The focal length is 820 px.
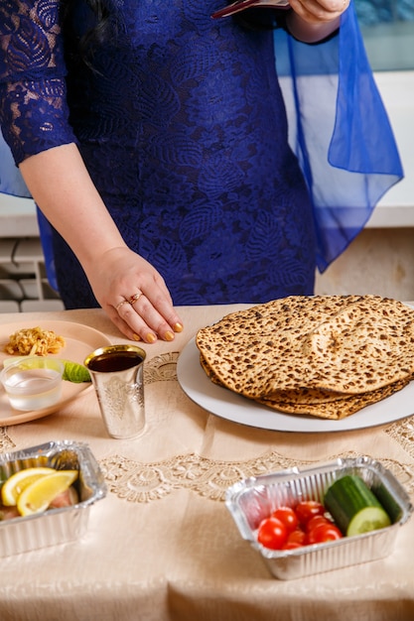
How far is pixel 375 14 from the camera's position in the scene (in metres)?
3.43

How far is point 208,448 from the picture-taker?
43.6 inches

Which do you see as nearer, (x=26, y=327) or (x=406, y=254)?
(x=26, y=327)

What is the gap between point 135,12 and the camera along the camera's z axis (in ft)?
5.07

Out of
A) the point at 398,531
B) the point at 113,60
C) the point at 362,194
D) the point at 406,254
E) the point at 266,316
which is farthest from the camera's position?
the point at 406,254

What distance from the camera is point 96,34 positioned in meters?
1.53

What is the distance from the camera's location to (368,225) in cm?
248

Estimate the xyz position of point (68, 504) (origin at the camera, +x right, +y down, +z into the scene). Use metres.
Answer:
(-0.16, 0.22, 0.95)

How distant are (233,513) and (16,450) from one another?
1.16 feet

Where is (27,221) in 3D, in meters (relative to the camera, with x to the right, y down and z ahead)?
(-0.59, -0.29, 2.71)

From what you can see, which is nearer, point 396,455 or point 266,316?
point 396,455

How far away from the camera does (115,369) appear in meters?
1.15

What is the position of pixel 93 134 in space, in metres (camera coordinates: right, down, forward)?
(-0.23, -0.36, 1.69)

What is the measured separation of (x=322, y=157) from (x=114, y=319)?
775 millimetres

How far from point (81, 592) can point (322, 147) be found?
1.36 meters

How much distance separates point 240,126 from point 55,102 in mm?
389

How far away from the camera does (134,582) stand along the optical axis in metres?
0.88

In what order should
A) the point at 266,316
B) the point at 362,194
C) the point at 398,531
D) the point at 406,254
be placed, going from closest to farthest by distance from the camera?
1. the point at 398,531
2. the point at 266,316
3. the point at 362,194
4. the point at 406,254

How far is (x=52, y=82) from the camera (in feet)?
4.96

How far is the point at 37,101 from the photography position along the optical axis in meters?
1.50

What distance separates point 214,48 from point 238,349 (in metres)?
0.67

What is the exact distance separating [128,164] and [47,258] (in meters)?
0.59

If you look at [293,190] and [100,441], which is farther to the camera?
[293,190]
